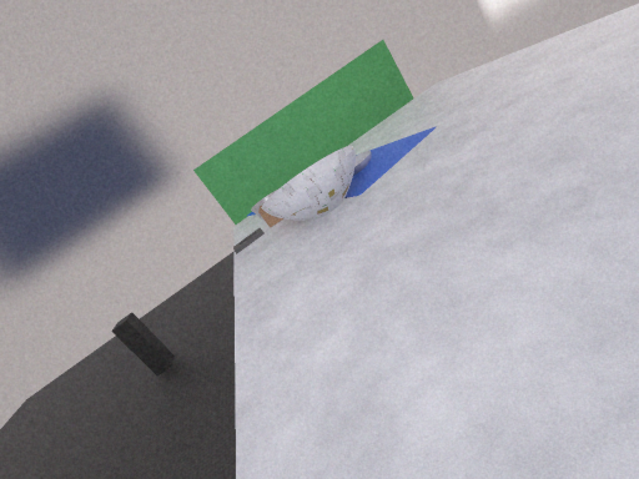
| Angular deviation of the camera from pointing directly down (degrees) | 73° |
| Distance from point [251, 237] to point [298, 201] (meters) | 0.273 metres |
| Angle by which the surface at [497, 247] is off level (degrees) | 0° |
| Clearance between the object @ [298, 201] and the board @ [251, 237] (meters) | 0.114 metres |
